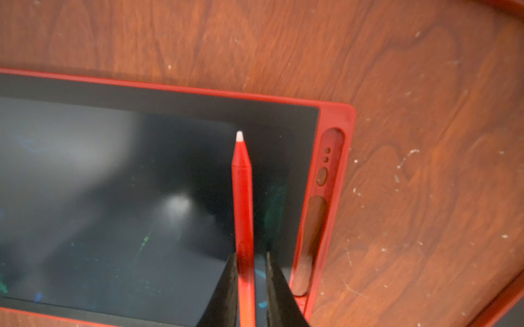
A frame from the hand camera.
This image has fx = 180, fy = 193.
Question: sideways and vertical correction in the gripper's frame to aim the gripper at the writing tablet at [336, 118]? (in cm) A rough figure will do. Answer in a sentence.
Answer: To line the gripper up with the writing tablet at [336, 118] in its own frame, it should move 3 cm right and 7 cm up.

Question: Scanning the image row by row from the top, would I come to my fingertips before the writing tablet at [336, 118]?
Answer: No.

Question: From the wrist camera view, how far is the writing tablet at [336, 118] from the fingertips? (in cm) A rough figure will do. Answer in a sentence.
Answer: Right now, the writing tablet at [336, 118] is 8 cm from the gripper tips.

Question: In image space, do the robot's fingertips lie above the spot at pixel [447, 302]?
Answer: Yes.

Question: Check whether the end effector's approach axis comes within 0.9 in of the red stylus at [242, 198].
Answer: no

